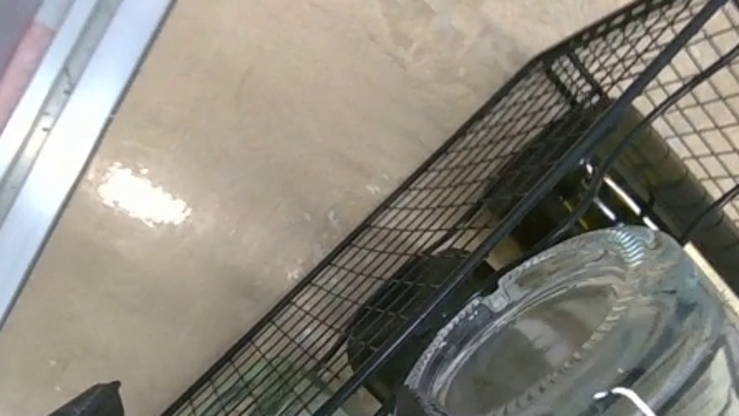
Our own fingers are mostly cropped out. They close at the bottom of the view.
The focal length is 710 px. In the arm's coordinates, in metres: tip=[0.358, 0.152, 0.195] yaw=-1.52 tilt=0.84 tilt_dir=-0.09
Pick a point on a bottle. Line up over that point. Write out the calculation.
Bottle: at (598, 367)
Spot straight below the gripper: (214, 328)
Error right in the image ~ 0.082 m
Error up in the image ~ 0.004 m
Image right, in the arm's axes = (cos(yaw), sin(yaw)) = (cos(-1.52), sin(-1.52)) = (0.051, -0.999)
Image up, in the arm's axes = (-sin(yaw), cos(yaw)) = (0.999, 0.051)
Move = error right * image right + error up * image up = 0.082 * (0.051, -0.999) + 0.004 * (0.999, 0.051) = (0.008, -0.082) m
Goal = tip + move = (0.358, 0.152) + (0.008, -0.082) = (0.366, 0.070) m
Distance to move = sqrt(0.008**2 + (-0.082)**2) = 0.082 m
Already lined up (within 0.02 m)? 0.082 >= 0.02, so no
